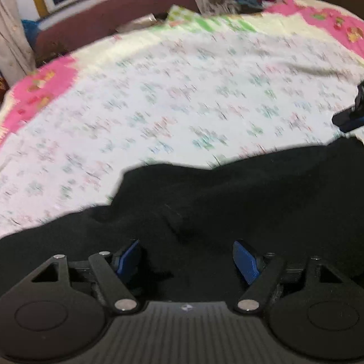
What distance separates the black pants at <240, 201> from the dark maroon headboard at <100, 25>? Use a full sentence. The estimated distance from the dark maroon headboard at <100, 25> to the black pants at <240, 201> is 200.5 cm.
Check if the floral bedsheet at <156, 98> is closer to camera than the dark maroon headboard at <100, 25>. Yes
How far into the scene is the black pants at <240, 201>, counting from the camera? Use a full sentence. The black pants at <240, 201> are at a depth of 14.5 cm.
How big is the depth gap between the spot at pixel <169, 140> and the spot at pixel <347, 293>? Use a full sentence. How much farther the spot at pixel <169, 140> is than the spot at pixel <347, 293> from the camera: 23.1 cm.
